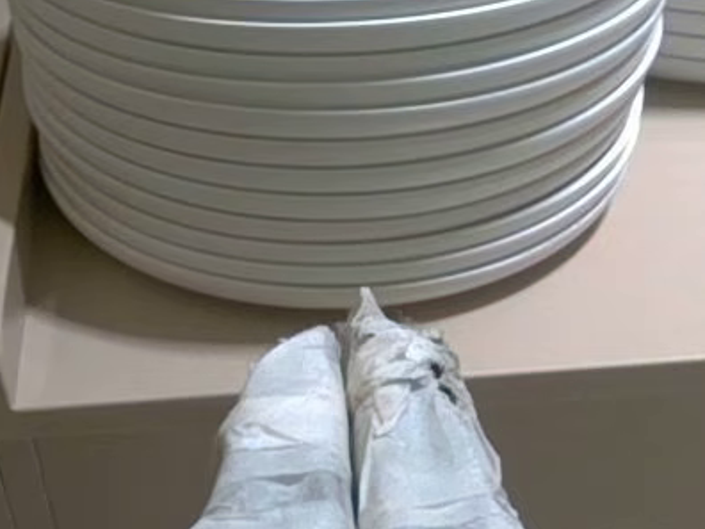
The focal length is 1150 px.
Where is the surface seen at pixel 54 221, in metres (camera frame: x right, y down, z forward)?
(-0.114, -0.016, 0.433)

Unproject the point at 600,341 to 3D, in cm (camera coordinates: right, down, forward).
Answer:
(8.1, 2.6, 38.7)

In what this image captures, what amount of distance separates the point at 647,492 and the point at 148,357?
18.6 cm

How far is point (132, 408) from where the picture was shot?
364 millimetres

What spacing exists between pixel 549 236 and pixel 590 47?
67 mm

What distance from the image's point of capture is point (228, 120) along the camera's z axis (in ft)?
1.13

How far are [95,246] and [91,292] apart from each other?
0.03 metres

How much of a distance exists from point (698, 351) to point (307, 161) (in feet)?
0.47

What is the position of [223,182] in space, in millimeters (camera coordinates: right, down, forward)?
(-40, -25, 359)

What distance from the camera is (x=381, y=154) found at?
0.35 metres

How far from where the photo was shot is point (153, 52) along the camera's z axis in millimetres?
340

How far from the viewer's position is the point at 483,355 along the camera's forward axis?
14.98 inches

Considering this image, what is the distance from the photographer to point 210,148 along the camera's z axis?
0.35 m

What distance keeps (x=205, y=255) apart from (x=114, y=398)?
5.6cm

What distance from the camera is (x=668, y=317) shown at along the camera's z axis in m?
0.40

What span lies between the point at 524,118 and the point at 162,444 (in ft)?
0.51

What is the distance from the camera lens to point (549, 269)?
417 mm

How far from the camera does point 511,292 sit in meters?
0.41
